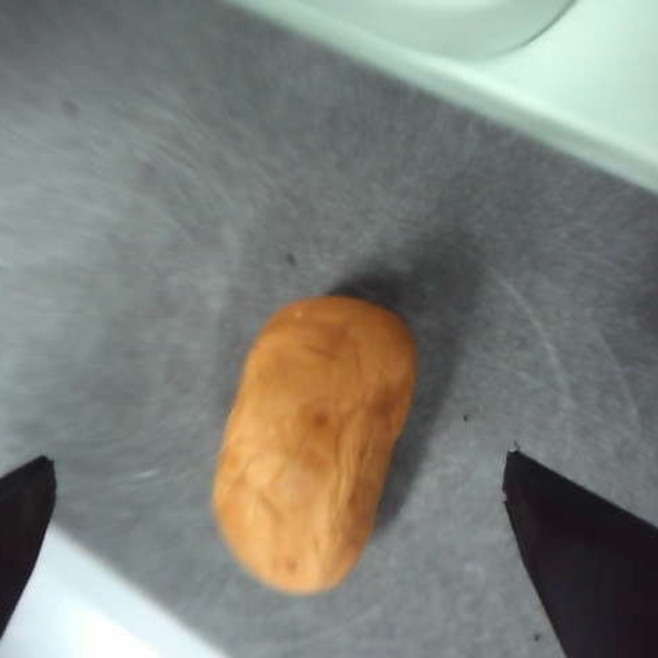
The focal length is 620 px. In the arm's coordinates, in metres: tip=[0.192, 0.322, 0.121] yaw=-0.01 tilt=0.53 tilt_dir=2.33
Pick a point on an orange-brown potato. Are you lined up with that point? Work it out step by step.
Orange-brown potato: pixel (318, 437)
Spot straight below the gripper: (343, 438)
Gap right in the picture ≈ -0.007 m
Gap up in the picture ≈ -0.001 m
Picture right, in the arm's axes = (cos(yaw), sin(yaw)) = (cos(-0.01), sin(-0.01)) = (1.000, -0.010)
Picture up, in the arm's axes = (-sin(yaw), cos(yaw)) = (0.010, 1.000)
Move = gap right × picture right + gap up × picture up = -0.007 × (1.000, -0.010) + (-0.001) × (0.010, 1.000) = (-0.007, -0.001) m
Goal = tip + move = (0.192, 0.322) + (-0.007, -0.001) = (0.185, 0.321) m
Length of the move = √((-0.007)² + (-0.001)²) = 0.007 m
Lined up (within 0.02 m)? 0.007 < 0.02, so yes
